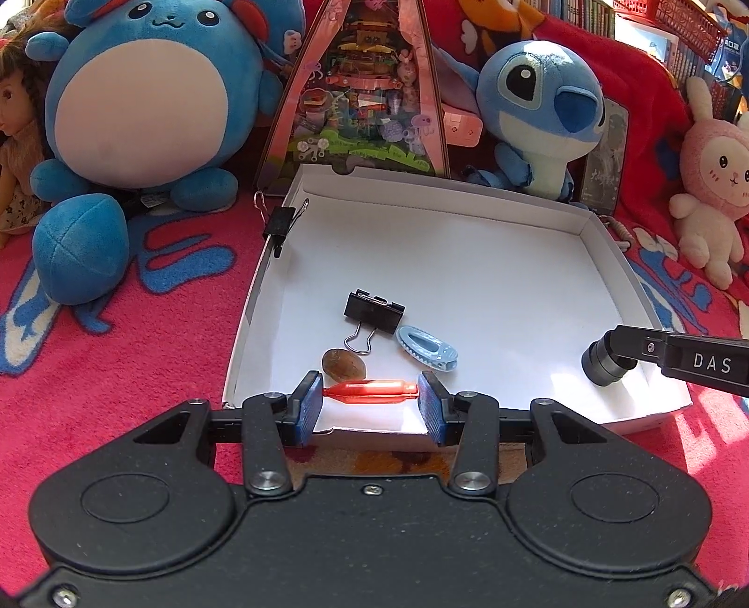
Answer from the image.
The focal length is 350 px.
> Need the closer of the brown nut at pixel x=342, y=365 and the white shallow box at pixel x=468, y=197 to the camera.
The brown nut.
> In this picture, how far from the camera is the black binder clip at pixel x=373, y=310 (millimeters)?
205 mm.
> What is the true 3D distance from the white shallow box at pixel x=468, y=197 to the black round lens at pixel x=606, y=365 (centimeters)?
18.8 cm.
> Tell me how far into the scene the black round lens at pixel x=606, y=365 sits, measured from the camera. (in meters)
0.194 m.
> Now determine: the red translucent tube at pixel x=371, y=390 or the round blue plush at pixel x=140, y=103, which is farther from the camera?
The round blue plush.
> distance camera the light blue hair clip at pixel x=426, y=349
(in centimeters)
19.5 cm.
